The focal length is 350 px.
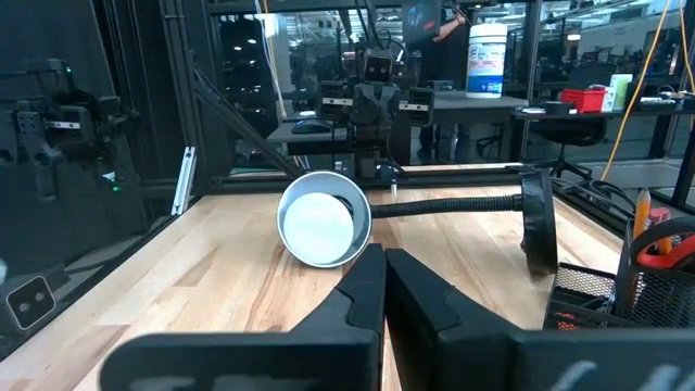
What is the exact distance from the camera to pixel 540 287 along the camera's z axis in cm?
40.2

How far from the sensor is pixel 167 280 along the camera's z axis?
17.24 inches

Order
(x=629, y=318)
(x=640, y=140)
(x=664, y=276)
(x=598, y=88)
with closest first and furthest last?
(x=664, y=276)
(x=629, y=318)
(x=598, y=88)
(x=640, y=140)

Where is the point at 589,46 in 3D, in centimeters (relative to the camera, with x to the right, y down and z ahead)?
(222.2, -141.3, 329.0)

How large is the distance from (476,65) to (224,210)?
857 millimetres

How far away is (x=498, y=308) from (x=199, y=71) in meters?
0.677

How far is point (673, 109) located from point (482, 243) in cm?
264.6

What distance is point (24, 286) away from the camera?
13.56 inches

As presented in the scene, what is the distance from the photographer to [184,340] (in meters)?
0.035

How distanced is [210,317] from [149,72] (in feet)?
1.929

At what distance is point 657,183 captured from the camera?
316.2 cm

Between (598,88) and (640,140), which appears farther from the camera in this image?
(640,140)

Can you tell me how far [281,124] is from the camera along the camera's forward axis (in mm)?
1213

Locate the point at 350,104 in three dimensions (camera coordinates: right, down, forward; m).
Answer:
(-0.006, -0.152, 0.590)

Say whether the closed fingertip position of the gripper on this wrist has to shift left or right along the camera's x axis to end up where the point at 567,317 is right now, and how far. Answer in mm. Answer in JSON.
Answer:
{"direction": "right", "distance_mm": 167}

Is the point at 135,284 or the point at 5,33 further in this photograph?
the point at 5,33

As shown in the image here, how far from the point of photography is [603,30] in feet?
10.653

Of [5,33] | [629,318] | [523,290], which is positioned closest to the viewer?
[629,318]

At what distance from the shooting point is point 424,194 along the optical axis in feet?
2.332

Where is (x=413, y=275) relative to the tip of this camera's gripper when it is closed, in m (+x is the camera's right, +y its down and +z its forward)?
(0.003, 0.000, -0.028)

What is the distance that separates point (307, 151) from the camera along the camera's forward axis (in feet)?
3.501

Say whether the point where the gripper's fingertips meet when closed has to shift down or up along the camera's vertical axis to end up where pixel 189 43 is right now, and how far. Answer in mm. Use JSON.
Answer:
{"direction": "up", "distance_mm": 313}

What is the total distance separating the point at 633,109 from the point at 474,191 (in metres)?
2.268

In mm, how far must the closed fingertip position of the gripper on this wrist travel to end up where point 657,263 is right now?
253

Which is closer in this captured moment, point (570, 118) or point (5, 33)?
point (5, 33)

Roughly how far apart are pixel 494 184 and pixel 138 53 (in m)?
0.794

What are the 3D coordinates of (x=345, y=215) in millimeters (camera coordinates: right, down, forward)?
(-10, 25, 453)
